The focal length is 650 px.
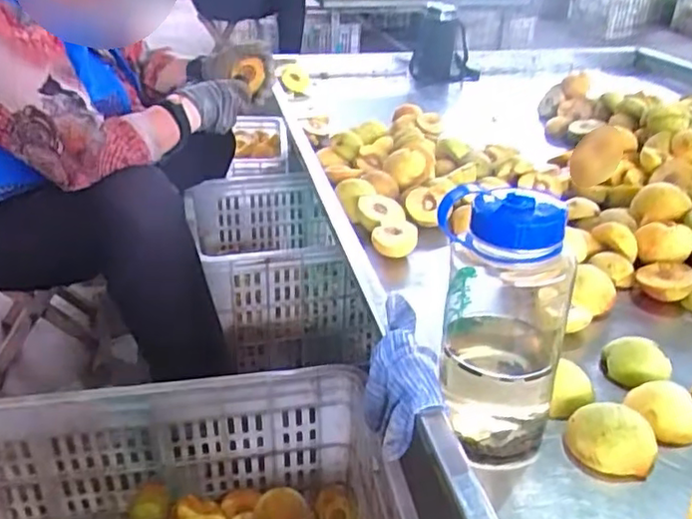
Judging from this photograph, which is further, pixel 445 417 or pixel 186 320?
pixel 186 320

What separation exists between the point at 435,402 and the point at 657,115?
732 mm

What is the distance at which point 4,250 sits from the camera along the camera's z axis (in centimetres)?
101.2

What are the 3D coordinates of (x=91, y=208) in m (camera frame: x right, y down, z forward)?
(-0.376, -0.076, 0.957)

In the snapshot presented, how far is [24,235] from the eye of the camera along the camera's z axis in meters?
0.999

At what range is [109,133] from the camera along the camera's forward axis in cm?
85.0

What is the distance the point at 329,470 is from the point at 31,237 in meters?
0.577

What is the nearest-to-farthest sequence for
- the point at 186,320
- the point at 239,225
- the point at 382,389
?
the point at 382,389 → the point at 186,320 → the point at 239,225

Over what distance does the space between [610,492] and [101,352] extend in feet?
3.688

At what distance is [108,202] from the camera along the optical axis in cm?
94.6

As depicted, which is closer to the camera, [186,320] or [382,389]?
[382,389]

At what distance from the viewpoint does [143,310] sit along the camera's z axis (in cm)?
109.4

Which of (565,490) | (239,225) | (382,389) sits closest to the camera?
(565,490)

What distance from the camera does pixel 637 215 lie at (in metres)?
0.813

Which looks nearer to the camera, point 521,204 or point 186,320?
point 521,204

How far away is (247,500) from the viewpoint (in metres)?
0.858

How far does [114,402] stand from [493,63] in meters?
1.242

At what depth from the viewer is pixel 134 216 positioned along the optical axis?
96.5cm

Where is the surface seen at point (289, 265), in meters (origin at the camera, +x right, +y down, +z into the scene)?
(-0.097, 0.011, 1.119)

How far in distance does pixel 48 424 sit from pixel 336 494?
1.265ft

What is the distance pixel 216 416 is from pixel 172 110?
0.466 meters

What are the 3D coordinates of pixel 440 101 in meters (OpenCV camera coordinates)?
(0.211, -0.353, 1.448)

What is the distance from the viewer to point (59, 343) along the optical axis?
4.227 ft
